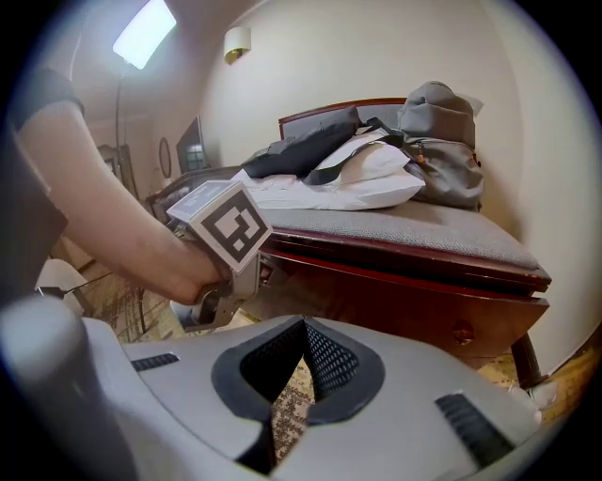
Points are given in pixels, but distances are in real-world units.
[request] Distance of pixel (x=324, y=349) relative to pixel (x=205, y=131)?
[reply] I'd say 71.6 inches.
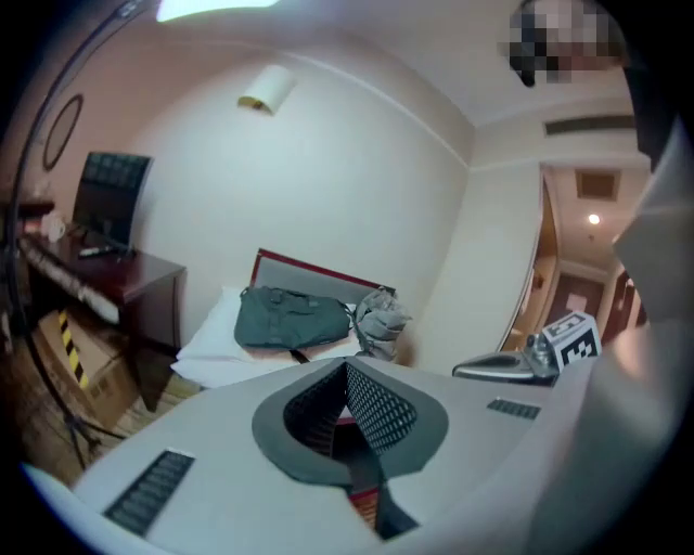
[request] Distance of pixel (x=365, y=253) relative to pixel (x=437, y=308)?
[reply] I'd say 31.1 inches.
